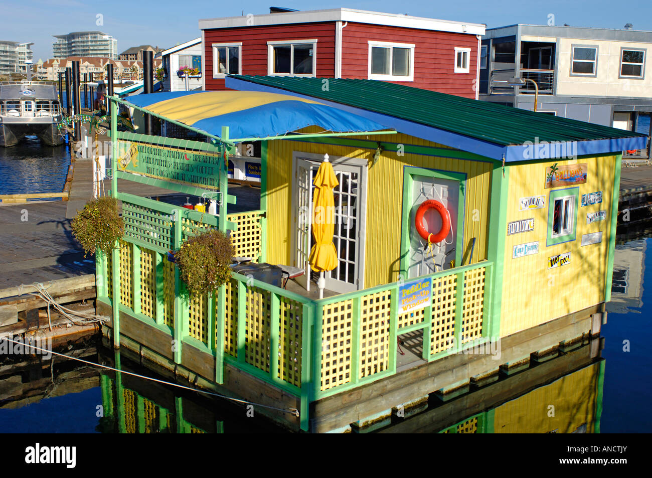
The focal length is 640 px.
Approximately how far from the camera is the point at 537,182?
9.14m

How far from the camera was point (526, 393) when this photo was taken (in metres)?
9.23

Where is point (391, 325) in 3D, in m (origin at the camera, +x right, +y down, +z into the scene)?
(0.81, 1.06, 7.80)

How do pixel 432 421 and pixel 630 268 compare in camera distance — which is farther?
pixel 630 268

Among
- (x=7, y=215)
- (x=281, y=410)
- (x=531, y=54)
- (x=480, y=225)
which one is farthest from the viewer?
(x=531, y=54)

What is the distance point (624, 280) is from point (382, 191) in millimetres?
8454

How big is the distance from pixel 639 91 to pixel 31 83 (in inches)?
1786

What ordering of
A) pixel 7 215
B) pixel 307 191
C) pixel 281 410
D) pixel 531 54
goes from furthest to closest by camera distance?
pixel 531 54 → pixel 7 215 → pixel 307 191 → pixel 281 410

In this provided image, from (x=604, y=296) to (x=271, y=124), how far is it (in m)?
6.66

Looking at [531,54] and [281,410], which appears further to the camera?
[531,54]

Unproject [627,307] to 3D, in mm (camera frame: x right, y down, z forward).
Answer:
(6394, 1446, 13469)

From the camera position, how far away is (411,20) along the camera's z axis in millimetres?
21984

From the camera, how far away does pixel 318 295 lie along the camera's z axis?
1089cm

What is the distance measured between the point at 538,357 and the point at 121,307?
6.78 m

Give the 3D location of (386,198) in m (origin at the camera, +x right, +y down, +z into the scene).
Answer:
(0.97, -0.64, 10.07)

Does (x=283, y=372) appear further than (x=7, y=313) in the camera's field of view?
No

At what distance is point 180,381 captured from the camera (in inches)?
366

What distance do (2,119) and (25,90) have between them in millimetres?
3829

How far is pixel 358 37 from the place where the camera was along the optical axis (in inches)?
826

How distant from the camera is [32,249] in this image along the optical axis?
42.3ft

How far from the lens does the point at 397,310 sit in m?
7.82

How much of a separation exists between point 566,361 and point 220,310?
562cm

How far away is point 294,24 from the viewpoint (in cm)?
2153
